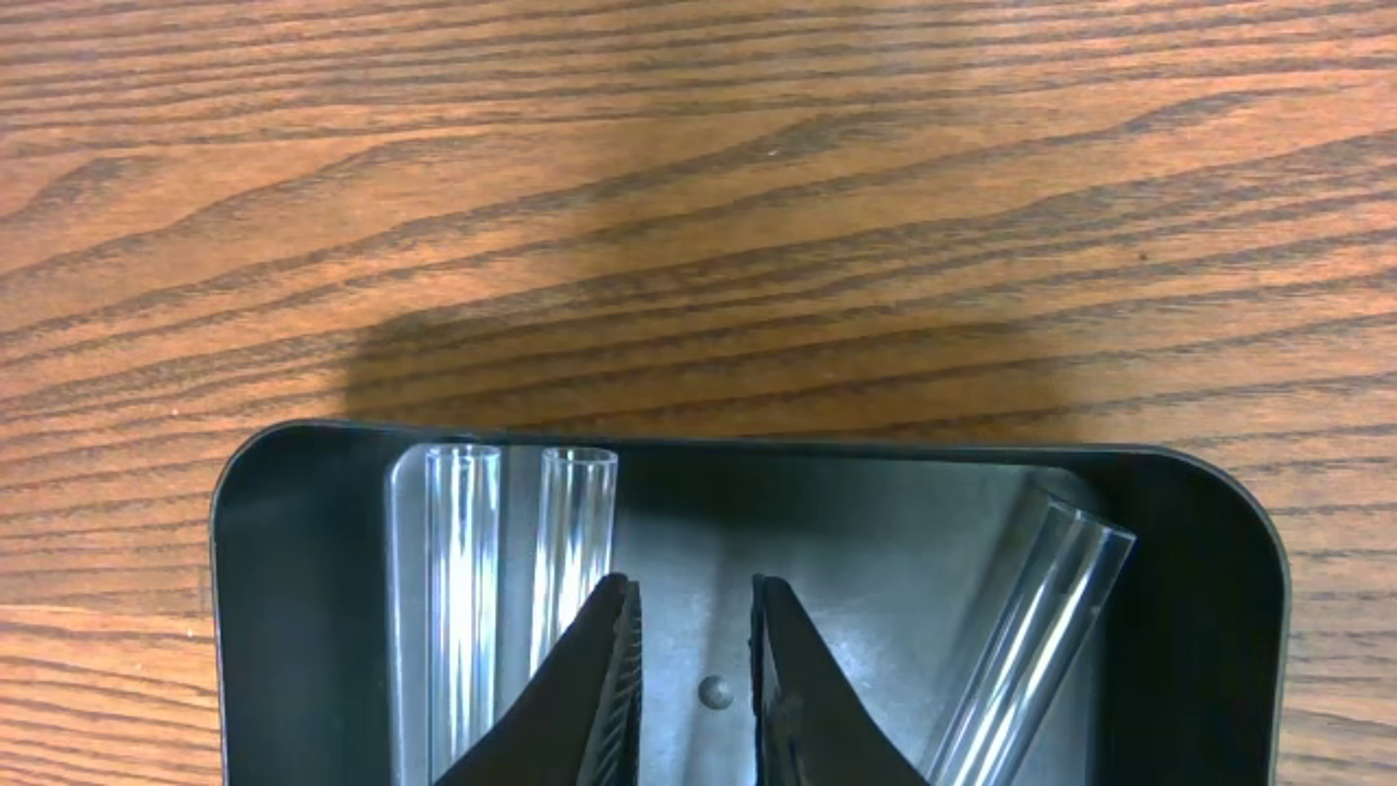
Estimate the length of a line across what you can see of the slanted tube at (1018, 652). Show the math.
Physical span ~ 1.7 cm
Opposite edges: (992, 641), (1066, 673)
Span in the image = sqrt((1066 - 992)**2 + (673 - 641)**2) = 81 px
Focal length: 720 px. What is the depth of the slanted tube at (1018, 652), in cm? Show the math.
Distance from the camera = focal length * physical span / span in the image = 720 * 1.7 / 81 = 15.1 cm
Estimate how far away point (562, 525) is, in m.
0.169
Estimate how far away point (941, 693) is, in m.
0.161
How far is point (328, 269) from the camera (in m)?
0.180
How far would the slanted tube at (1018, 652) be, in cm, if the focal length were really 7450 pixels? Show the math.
Distance from the camera = focal length * physical span / span in the image = 7450 * 1.7 / 81 = 156.4 cm
